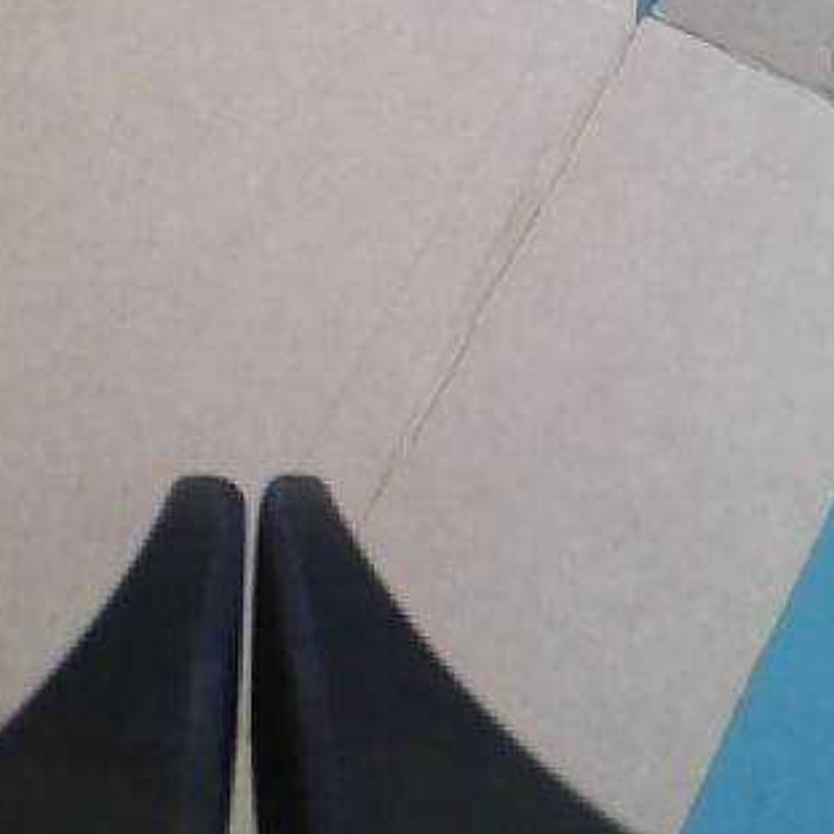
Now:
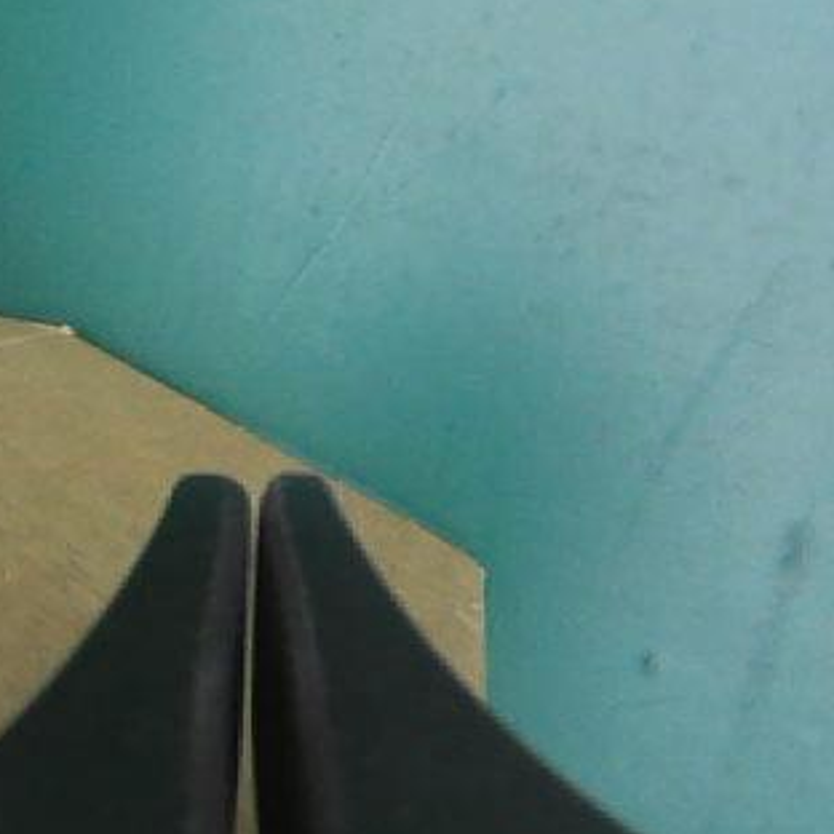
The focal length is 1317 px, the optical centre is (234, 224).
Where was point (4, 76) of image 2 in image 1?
out of view
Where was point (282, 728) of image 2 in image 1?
on the gripper
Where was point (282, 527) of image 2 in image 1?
on the gripper
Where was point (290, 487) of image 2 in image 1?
on the gripper
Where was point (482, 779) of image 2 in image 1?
on the gripper
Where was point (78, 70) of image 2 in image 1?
out of view
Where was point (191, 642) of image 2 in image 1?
on the gripper
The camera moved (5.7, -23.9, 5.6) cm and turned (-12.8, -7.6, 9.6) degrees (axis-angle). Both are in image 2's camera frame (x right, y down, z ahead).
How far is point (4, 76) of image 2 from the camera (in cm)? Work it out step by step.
Match in image 1: out of view, so can't triangulate
Depth: about 30.6 cm
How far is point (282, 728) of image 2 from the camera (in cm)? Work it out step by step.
Match in image 1: it moves with the camera, so can't triangulate
Depth: about 8.9 cm
